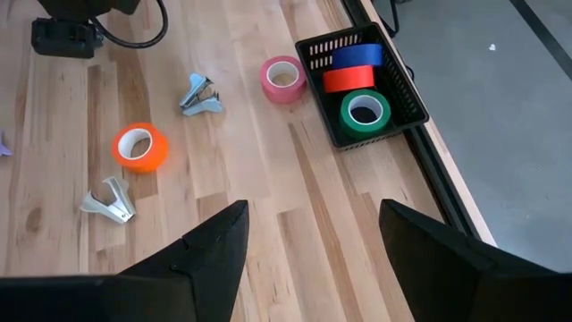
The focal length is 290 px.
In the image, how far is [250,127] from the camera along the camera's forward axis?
0.386 m

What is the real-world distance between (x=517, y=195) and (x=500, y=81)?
1.869ft

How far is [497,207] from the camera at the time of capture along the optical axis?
1.154m

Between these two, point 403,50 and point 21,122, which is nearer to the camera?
point 21,122

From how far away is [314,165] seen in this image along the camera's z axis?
363 mm

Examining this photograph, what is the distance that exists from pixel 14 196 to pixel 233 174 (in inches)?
11.05

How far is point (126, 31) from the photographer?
460 millimetres

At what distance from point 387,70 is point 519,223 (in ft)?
3.762

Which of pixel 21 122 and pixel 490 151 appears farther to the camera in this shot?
pixel 490 151

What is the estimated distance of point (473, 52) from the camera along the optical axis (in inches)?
57.13

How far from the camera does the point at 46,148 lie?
0.387 meters

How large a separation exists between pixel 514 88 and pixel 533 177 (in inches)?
17.85

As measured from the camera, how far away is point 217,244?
7.1 cm

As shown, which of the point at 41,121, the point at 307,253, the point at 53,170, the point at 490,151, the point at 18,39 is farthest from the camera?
the point at 490,151

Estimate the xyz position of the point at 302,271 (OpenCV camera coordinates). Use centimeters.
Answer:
(1.3, 12.1, 31.8)

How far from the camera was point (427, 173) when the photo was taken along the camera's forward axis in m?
0.345

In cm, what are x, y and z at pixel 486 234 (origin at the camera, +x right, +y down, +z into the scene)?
(21.6, 8.1, 31.4)
